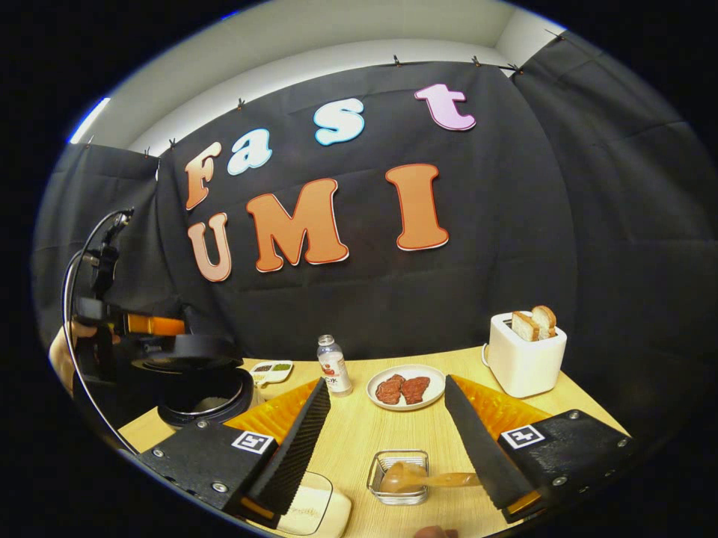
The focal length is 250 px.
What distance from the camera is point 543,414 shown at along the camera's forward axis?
0.216 ft

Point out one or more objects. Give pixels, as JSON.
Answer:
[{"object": "clear square container", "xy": [324, 510]}, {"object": "rice cooker", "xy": [204, 381]}]

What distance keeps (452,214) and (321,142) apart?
524 mm

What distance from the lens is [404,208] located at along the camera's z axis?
70.1cm

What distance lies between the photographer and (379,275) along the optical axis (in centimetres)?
74.9

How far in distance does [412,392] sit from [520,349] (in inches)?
11.17

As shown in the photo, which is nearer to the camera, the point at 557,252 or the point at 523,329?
the point at 523,329

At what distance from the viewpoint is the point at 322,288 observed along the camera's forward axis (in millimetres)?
795

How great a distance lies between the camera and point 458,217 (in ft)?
2.201

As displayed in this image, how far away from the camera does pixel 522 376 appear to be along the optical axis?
335 mm

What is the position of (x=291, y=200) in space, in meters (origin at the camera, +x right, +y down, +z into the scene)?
(-0.236, -0.265, 0.770)

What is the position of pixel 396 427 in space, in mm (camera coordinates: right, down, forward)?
(69, 371, 389)

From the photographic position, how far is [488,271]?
67.4cm

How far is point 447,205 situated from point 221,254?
2.870ft

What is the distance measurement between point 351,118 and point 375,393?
969 millimetres

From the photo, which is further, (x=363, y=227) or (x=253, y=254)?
(x=253, y=254)

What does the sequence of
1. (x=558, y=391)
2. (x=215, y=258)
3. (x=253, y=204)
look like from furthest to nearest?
1. (x=215, y=258)
2. (x=253, y=204)
3. (x=558, y=391)

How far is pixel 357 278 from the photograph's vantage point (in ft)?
2.510
